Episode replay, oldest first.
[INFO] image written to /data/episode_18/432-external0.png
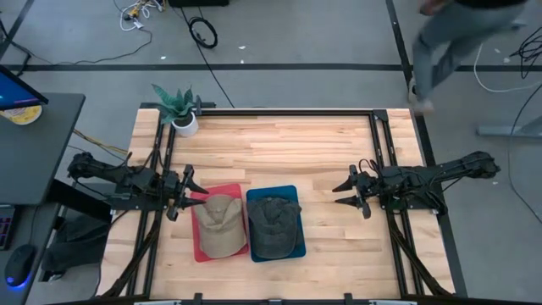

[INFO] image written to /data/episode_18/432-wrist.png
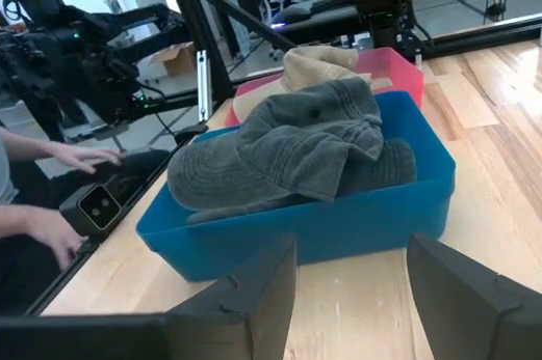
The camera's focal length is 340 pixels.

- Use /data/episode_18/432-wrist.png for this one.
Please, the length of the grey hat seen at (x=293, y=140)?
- 19.5 centimeters
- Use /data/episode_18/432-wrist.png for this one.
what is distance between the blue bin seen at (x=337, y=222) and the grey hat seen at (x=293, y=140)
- 7.0 centimeters
